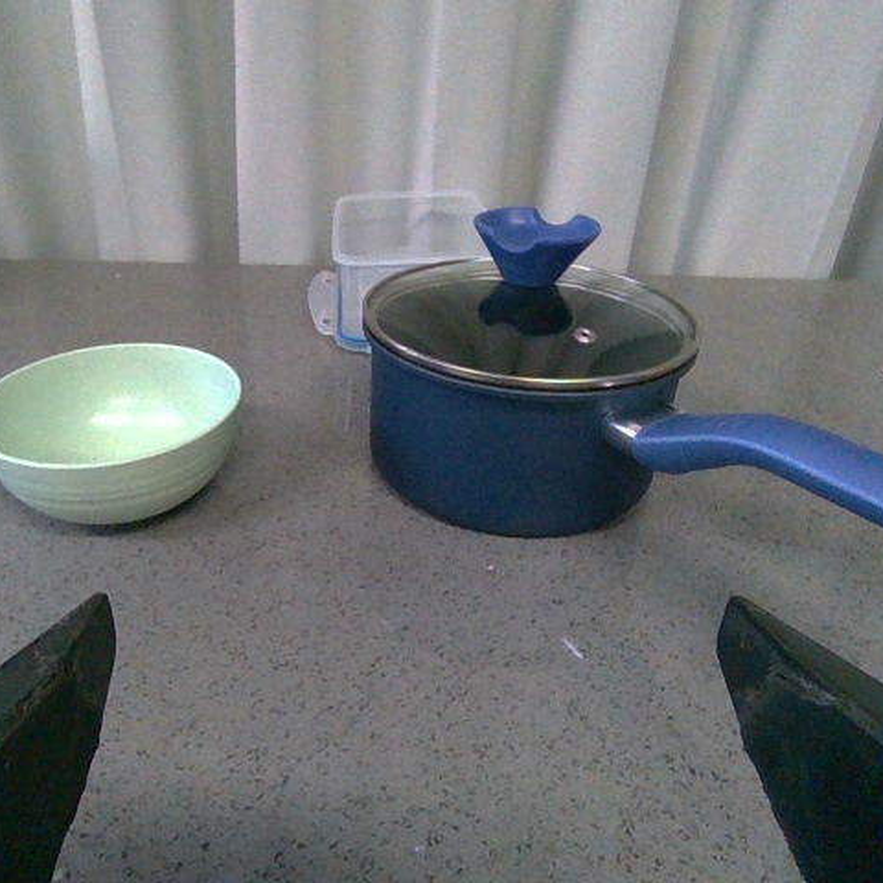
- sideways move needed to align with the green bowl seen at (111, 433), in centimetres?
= left by 14.6
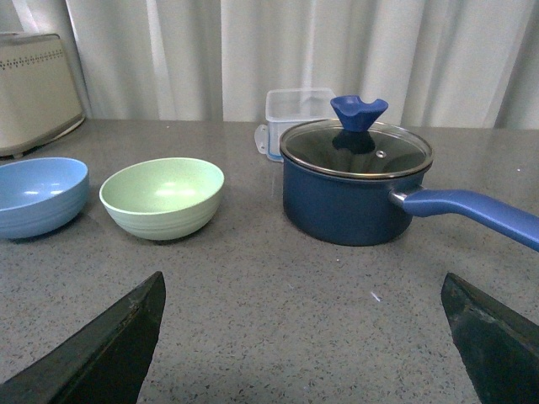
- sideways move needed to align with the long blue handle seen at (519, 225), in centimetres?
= right by 16.9
